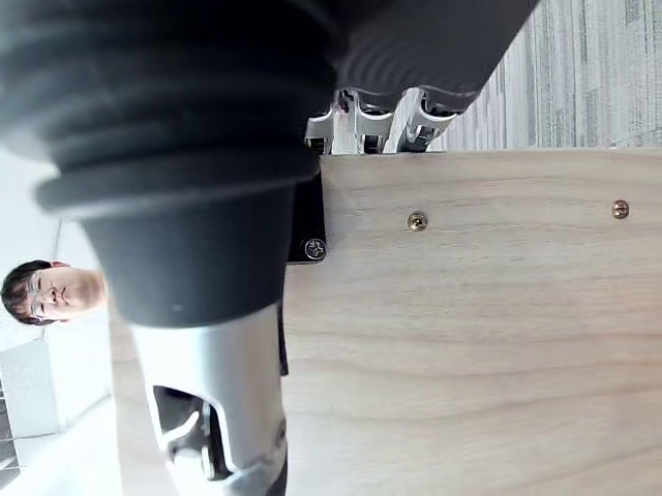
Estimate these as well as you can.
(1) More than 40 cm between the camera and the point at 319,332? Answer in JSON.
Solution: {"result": false}
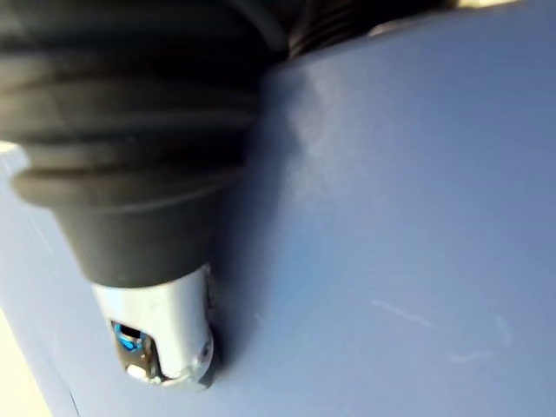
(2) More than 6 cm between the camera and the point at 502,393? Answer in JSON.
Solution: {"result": true}
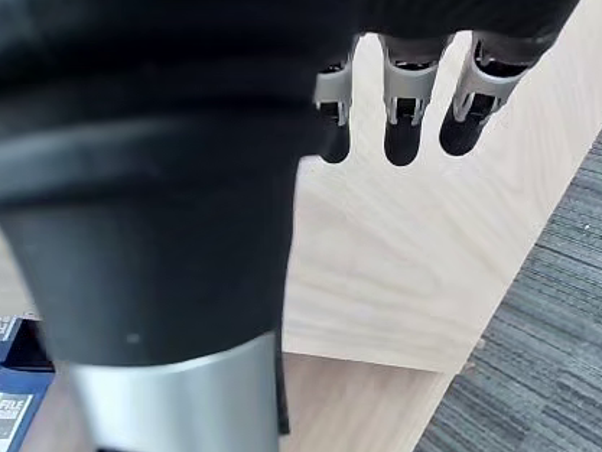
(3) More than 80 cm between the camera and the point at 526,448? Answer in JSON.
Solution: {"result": false}
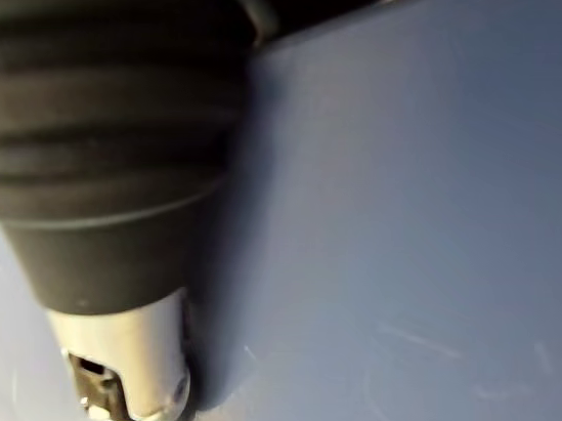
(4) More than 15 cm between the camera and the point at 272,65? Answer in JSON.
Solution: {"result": false}
